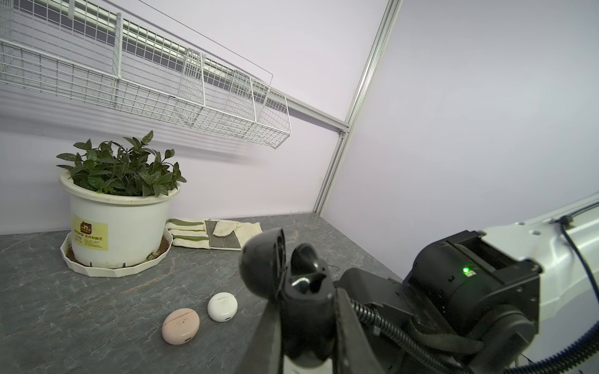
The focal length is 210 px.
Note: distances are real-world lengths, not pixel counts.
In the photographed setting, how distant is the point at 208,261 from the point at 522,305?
0.495 m

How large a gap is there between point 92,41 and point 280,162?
1.717 ft

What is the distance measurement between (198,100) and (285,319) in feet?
1.718

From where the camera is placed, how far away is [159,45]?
409 mm

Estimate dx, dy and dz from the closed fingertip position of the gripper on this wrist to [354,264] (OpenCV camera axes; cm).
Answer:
(16.4, 19.1, 58.0)

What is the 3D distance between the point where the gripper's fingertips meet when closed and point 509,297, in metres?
0.149

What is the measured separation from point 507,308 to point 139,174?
0.440 meters

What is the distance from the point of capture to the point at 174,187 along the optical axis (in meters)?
0.403

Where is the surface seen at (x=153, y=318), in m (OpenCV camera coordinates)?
(-0.232, 0.195, 0.325)

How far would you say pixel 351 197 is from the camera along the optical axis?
919 mm

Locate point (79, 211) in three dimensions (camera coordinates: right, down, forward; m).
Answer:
(-0.351, 0.040, 0.329)

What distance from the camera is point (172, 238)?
0.469 m

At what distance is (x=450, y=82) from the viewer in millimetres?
689

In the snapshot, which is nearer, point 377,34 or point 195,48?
point 195,48

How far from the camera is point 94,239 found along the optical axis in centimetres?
34.3

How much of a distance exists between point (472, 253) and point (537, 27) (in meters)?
0.761

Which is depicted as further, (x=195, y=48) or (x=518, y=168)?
(x=518, y=168)

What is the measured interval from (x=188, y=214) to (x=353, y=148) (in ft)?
2.226

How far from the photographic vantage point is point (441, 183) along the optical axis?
69.1cm

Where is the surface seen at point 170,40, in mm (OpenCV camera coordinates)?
(-265, -267, 417)

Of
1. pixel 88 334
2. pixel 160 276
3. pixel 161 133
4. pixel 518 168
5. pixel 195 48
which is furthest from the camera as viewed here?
pixel 518 168

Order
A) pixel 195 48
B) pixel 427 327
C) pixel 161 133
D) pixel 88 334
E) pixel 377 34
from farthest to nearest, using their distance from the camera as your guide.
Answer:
pixel 377 34, pixel 161 133, pixel 195 48, pixel 88 334, pixel 427 327

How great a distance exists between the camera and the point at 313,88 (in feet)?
2.378

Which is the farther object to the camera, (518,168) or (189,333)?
(518,168)

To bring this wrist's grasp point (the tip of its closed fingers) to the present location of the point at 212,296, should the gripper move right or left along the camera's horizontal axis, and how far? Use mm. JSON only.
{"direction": "left", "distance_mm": 171}

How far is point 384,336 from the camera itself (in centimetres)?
14.8

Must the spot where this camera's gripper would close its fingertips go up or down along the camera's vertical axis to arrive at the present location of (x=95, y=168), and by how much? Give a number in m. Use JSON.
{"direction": "up", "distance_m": 0.074}
